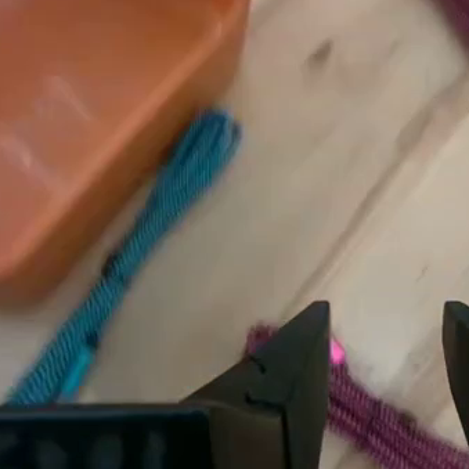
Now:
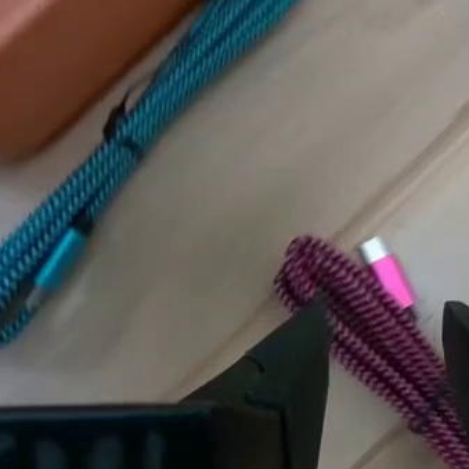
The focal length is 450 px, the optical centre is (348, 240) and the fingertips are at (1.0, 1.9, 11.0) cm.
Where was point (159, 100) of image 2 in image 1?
[140, 242]
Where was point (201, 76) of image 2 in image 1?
[169, 218]
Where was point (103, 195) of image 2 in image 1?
[105, 319]
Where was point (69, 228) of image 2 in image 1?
[83, 348]
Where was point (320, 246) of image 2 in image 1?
[269, 328]
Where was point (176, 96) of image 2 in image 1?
[151, 236]
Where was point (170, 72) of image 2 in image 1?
[146, 220]
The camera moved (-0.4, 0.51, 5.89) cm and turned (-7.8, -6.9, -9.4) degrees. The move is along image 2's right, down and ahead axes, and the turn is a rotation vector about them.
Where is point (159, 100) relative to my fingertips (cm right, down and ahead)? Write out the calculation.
Match in image 1: (140, 242)
Lens distortion: small
Corrected for the turn = (140, 242) rotated by (7.8, 6.9, 9.4) degrees = (207, 153)
Disparity in y = 153 - 100 = 53 px
Pixels from centre = 153 - 240 = -87 px
Depth = (focal length * move down - pixels from centre * move ahead) / disparity = (450 * 0.51 - (-87) * 5.89) / 53 = (229.5 - (-512.43)) / 53 = 741.93 / 53 = 14.0 cm
Right of the camera = (x - centre x) * depth / focal length = (159 - 348) * 14.0 / 450 = -5.9 cm
Down from the camera = (y - centre y) * depth / focal length = (100 - 240) * 14.0 / 450 = -4.4 cm
From the fingertips = (right, down, depth) - fingertips = (-5.9, -4.4, 14.0) - (1.0, 1.9, 11.0) = (-6.9, -6.3, 3.0) cm
Between the fingers? no
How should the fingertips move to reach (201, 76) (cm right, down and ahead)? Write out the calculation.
Match in image 1: (169, 218)
Lens distortion: small
Corrected for the turn = (169, 218) rotated by (7.8, 6.9, 9.4) degrees = (237, 134)
Disparity in y = 134 - 76 = 58 px
Pixels from centre = 134 - 240 = -106 px
Depth = (focal length * move down - pixels from centre * move ahead) / disparity = (450 * 0.51 - (-106) * 5.89) / 58 = (229.5 - (-624.34)) / 58 = 853.84 / 58 = 14.7 cm
Right of the camera = (x - centre x) * depth / focal length = (201 - 348) * 14.7 / 450 = -4.8 cm
Down from the camera = (y - centre y) * depth / focal length = (76 - 240) * 14.7 / 450 = -5.4 cm
From the fingertips = (right, down, depth) - fingertips = (-4.8, -5.4, 14.7) - (1.0, 1.9, 11.0) = (-5.8, -7.3, 3.7) cm
Between the fingers? no
